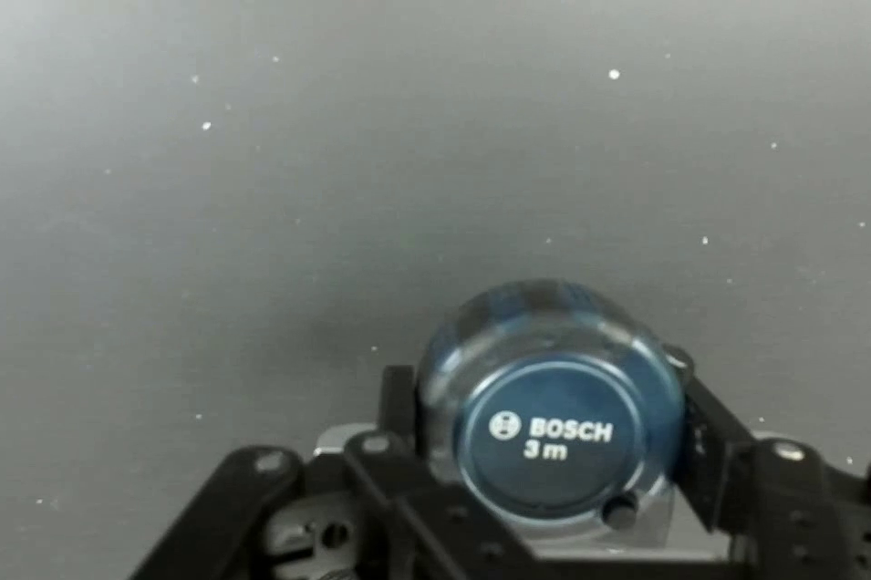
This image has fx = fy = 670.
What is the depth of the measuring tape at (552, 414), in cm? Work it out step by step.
Actual size ≈ 6.2 cm
Edge pixels: (439, 329), (667, 487)
Size in the image = √((667 - 439)² + (487 - 329)²) = 277 px
Depth = focal length · actual size / size in the image = 670 · 6.2 / 277 = 15.0 cm
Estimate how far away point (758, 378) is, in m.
0.23
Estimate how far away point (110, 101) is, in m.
0.20
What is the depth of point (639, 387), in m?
0.14
